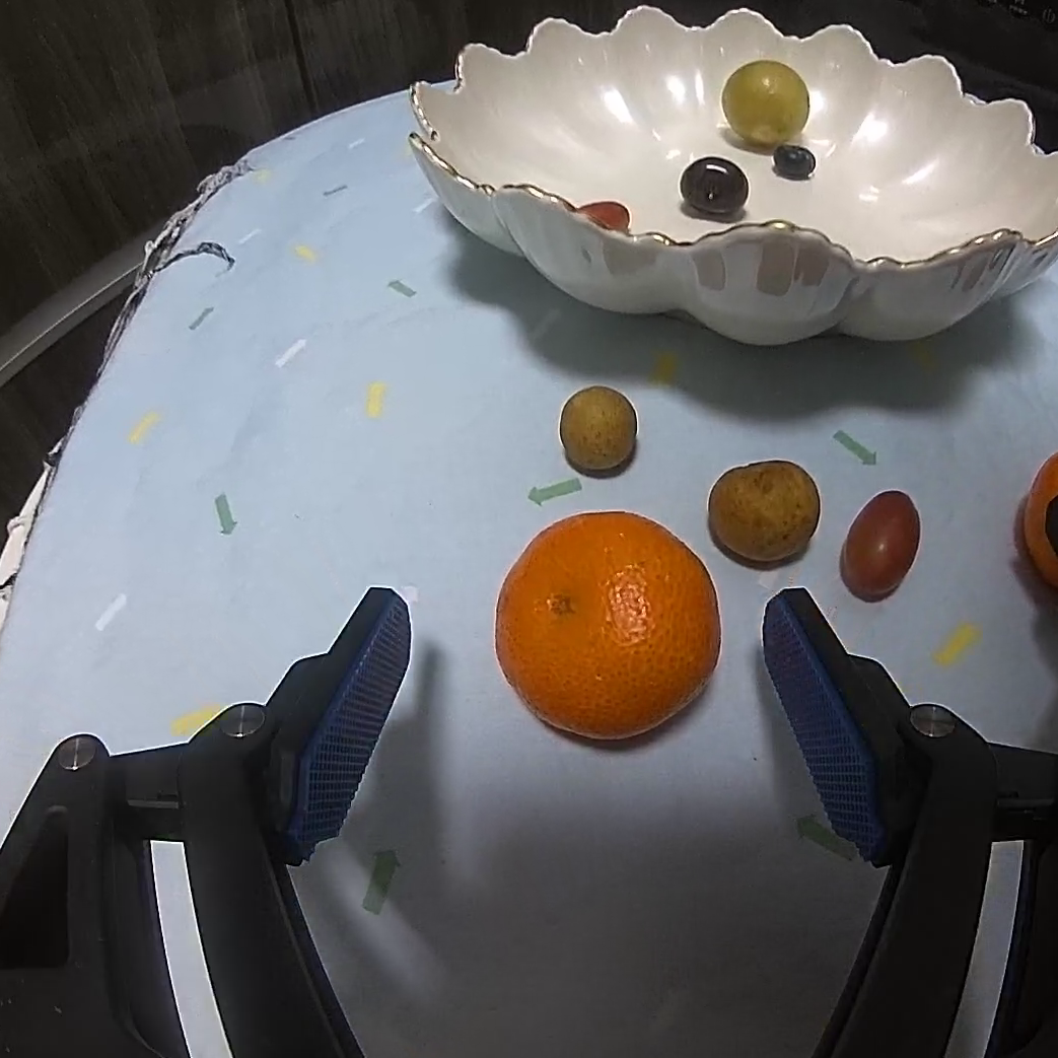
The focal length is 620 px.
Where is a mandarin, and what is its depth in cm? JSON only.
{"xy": [607, 609], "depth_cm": 11.1}
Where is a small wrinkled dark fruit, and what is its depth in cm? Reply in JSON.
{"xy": [714, 188], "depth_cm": 24.1}
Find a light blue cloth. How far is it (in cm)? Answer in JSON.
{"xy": [579, 902], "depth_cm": 10.2}
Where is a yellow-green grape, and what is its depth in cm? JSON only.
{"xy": [765, 96], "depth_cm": 27.4}
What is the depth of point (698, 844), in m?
0.11
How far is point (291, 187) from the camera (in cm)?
31.6
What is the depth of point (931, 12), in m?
0.39
